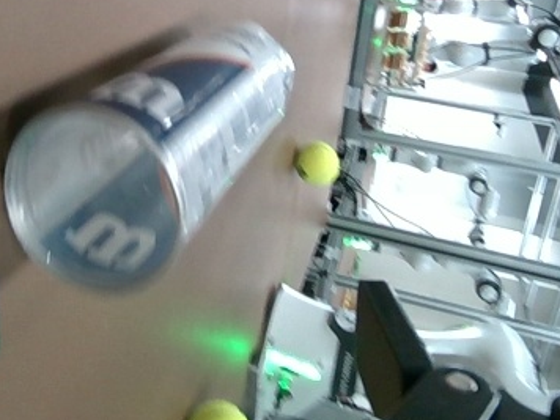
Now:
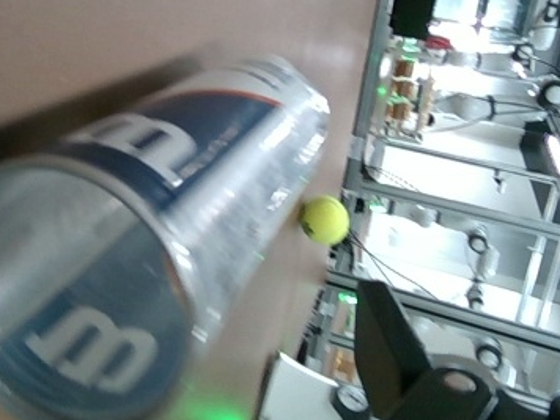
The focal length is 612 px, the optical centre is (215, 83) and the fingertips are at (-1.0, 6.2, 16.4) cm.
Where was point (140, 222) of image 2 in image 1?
[146, 150]
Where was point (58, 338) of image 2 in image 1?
[87, 234]
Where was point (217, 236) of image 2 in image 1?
[199, 163]
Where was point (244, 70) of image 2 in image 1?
[224, 36]
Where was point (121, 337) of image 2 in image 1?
[130, 234]
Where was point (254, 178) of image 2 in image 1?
[227, 122]
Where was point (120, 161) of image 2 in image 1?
[131, 108]
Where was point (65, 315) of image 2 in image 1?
[91, 218]
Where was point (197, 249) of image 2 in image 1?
[184, 170]
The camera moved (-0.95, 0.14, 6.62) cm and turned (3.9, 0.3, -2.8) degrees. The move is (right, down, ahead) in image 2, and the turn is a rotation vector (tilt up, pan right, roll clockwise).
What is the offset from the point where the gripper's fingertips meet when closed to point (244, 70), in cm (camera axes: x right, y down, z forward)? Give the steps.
In image 1: (224, 36)
Lens distortion: small
With the camera's turn undone = (224, 36) rotated by (-3.9, -0.3, 2.8) degrees = (222, 78)
Parallax in x = 222 - 244 = -22 px
Pixels from centre = 222 - 215 = 7 px
Depth = (focal length * move right - pixels from centre * move ahead) / parallax = (612 * (-0.95) - 7 * 6.62) / (-22) = (-581.4 - 46.34) / (-22) = -627.74 / (-22) = 28.5 cm
Right of the camera = (x - centre x) * depth / focal length = (244 - 215) * 28.5 / 612 = 1.4 cm
Down from the camera = (y - centre y) * depth / focal length = (70 - 83) * 28.5 / 612 = -0.6 cm
Offset = (right, down, depth) - fingertips = (1.4, -0.6, 28.5) - (-1.0, 6.2, 16.4) = (2.4, -6.8, 12.1) cm
Between the fingers? no
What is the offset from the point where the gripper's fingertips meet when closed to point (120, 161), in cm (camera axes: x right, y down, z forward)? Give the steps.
In image 1: (131, 108)
Lens distortion: small, but the shift is too small to rely on once the turn is undone
Depth ~ 17.2 cm
Right of the camera = (x - centre x) * depth / focal length = (120 - 215) * 17.2 / 612 = -2.7 cm
Down from the camera = (y - centre y) * depth / focal length = (161 - 83) * 17.2 / 612 = 2.2 cm
Offset = (right, down, depth) - fingertips = (-2.7, 2.2, 17.2) - (-1.0, 6.2, 16.4) = (-1.7, -4.0, 0.8) cm
Between the fingers? no
